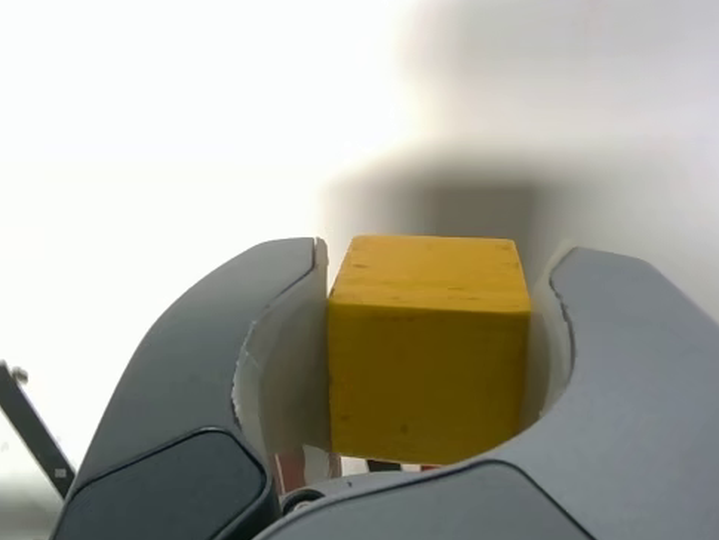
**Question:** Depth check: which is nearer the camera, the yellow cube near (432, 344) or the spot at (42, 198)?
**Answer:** Looks like the yellow cube near (432, 344).

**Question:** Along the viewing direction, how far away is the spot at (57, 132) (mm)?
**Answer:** Roughly 221mm from the viewpoint.

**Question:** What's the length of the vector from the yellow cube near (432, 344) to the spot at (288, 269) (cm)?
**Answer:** I get 3.1cm.

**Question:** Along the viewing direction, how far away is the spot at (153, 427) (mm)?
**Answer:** Roughly 74mm.

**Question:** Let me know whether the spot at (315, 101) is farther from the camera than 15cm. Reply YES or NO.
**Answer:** YES

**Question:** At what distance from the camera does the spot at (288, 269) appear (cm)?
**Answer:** 10.4cm.

